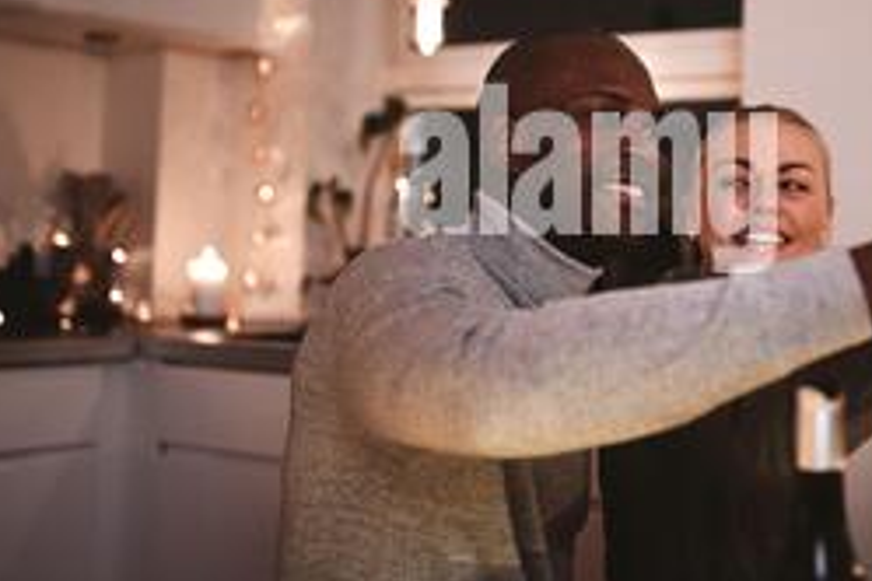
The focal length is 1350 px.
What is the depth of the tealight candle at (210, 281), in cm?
279.9
